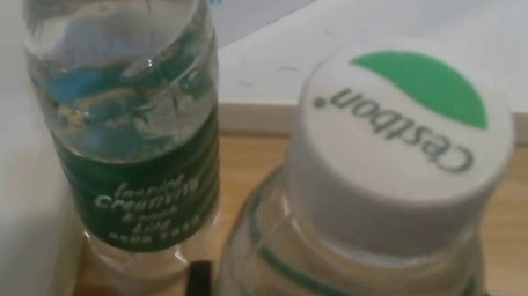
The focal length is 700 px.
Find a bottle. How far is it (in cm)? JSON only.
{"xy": [121, 44], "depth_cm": 18.8}
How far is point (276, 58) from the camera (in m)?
0.380
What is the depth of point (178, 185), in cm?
24.1
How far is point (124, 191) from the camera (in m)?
0.235
